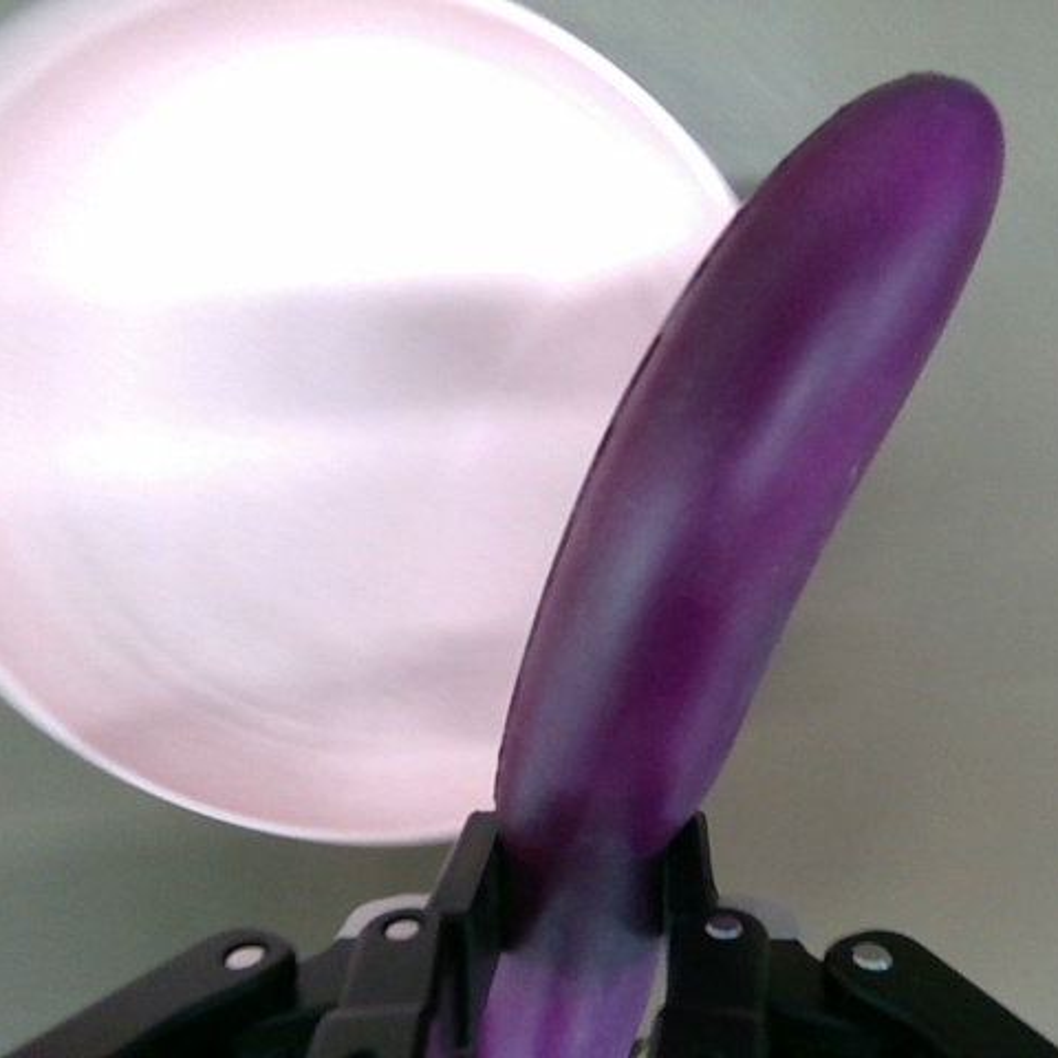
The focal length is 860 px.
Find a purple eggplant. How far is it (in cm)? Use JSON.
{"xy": [774, 380], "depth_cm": 10.8}
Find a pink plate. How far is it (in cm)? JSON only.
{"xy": [305, 281], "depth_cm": 18.3}
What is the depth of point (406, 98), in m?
0.17
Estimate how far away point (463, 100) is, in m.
0.17
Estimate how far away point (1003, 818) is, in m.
0.27
